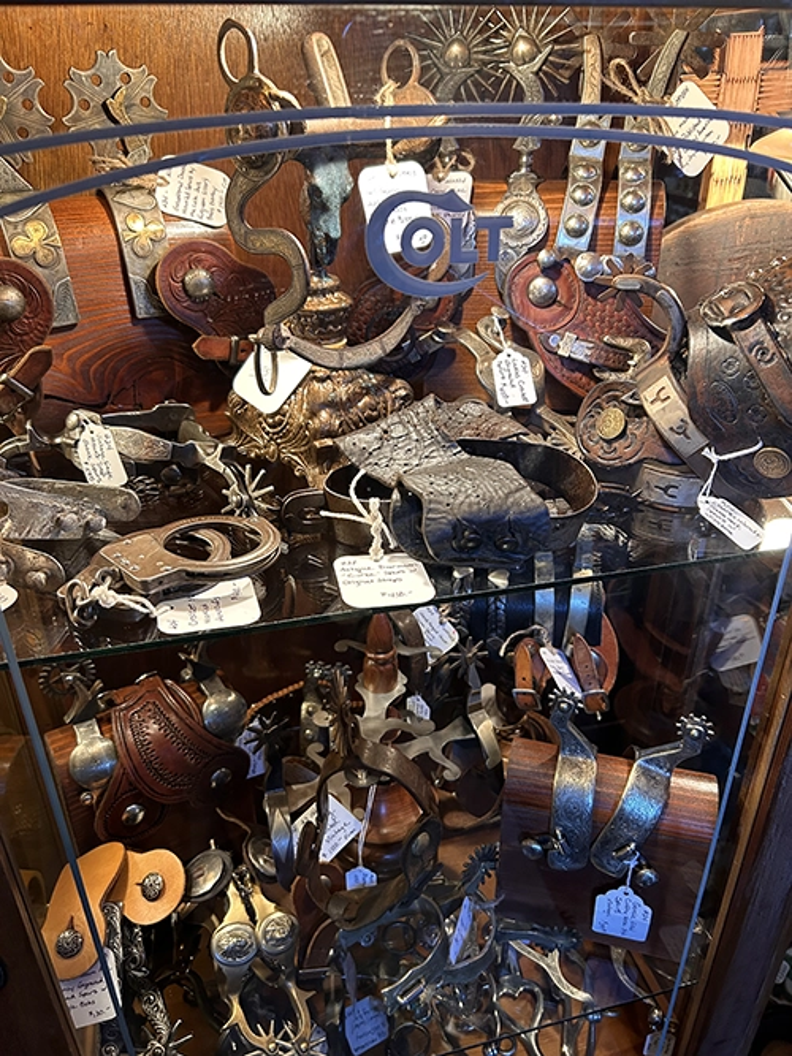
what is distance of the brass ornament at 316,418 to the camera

The brass ornament at 316,418 sits about 28.3 in away.

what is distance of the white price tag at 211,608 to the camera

The white price tag at 211,608 sits about 25.3 in away.

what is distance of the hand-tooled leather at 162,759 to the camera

The hand-tooled leather at 162,759 sits about 29.6 in away.

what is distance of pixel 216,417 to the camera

Pixel 216,417 sits about 30.3 in away.

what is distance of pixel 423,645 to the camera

Pixel 423,645 sits about 31.7 in away.

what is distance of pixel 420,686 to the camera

Pixel 420,686 sits about 32.6 in away.

